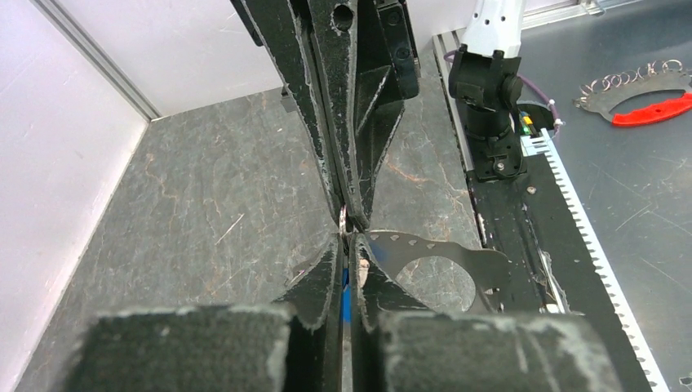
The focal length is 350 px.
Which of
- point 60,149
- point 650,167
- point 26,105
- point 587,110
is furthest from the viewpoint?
point 60,149

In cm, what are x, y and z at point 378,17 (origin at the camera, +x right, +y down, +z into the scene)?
(1.2, -7.8, 15.2)

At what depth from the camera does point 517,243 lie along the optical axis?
44.5 cm

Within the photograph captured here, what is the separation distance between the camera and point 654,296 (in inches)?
14.54

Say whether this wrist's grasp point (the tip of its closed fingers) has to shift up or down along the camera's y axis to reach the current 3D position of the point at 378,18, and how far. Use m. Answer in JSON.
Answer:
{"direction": "up", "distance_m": 0.096}

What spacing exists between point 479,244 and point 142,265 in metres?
0.546

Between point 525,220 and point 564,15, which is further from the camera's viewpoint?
point 564,15

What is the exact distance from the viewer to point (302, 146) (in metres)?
0.664

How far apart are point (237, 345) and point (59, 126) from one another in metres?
0.880

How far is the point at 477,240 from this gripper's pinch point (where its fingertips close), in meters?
0.357

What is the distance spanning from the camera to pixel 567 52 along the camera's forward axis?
0.614 meters

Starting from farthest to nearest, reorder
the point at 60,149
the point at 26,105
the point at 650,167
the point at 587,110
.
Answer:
the point at 60,149 → the point at 26,105 → the point at 587,110 → the point at 650,167

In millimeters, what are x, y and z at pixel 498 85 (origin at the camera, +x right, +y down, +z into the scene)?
(183, -139, 438)

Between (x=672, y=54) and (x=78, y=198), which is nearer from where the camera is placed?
(x=672, y=54)

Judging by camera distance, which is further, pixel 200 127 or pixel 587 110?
pixel 200 127

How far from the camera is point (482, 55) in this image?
0.437 metres

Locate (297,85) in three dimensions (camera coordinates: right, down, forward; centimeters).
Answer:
(-2.1, -4.4, 13.9)

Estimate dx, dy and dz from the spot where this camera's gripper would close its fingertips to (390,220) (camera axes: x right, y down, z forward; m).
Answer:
(0.059, 0.016, 0.367)

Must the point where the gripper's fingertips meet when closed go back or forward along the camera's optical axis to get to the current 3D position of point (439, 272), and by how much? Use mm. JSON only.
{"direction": "forward", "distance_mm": 302}

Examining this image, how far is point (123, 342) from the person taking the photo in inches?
1.23

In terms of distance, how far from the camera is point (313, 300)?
81 mm

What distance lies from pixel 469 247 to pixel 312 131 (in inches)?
14.60

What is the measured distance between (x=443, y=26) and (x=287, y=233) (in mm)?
542

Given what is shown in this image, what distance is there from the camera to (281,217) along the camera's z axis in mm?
576

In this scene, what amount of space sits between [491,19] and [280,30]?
0.375m

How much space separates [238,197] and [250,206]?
0.039 meters

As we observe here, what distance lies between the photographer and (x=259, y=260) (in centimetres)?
53.8
